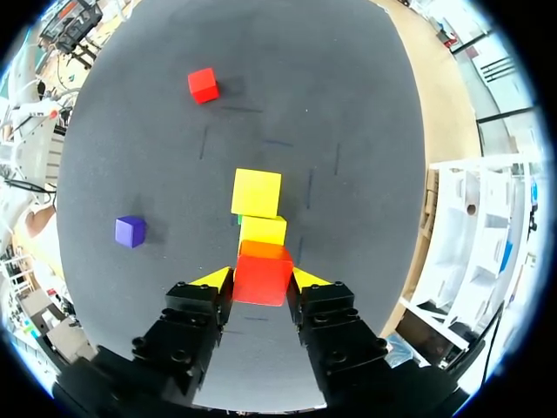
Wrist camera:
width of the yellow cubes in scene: 3.0cm
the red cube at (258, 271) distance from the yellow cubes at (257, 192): 5.2cm
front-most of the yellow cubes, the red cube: The red cube
